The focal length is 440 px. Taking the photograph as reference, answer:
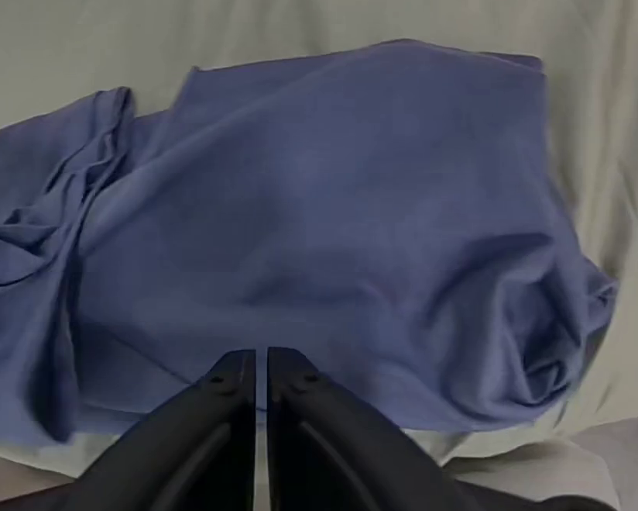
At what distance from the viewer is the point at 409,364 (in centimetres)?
14.3

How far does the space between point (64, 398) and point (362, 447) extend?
5.80 inches

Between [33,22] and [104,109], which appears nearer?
[104,109]

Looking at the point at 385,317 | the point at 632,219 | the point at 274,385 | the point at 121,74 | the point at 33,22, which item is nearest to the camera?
the point at 274,385

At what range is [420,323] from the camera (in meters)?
0.146

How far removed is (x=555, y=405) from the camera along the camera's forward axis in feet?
0.505

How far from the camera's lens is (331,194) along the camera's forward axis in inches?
6.31

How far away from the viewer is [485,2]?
0.220 metres

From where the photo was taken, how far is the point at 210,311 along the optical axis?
0.167m

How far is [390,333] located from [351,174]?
0.058 m

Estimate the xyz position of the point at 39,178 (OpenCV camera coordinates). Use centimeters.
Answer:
(-16.2, -4.0, 21.7)

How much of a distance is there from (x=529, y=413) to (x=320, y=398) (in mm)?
94

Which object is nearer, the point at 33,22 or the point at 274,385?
the point at 274,385

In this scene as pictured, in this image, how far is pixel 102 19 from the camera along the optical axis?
10.68 inches

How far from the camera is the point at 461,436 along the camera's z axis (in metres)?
0.159

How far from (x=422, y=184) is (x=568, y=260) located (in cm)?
5.8

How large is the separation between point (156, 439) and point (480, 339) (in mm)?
101

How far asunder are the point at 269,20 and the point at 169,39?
0.068 meters

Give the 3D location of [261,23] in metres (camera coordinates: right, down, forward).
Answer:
(-0.033, -0.139, 0.238)

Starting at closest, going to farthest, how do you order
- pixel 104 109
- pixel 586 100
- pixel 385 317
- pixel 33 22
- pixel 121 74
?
pixel 385 317 < pixel 586 100 < pixel 104 109 < pixel 121 74 < pixel 33 22

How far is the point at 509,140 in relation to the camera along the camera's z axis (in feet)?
0.479

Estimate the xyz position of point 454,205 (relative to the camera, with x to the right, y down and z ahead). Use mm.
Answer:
(47, -16, 146)

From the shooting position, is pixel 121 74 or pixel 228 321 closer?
pixel 228 321
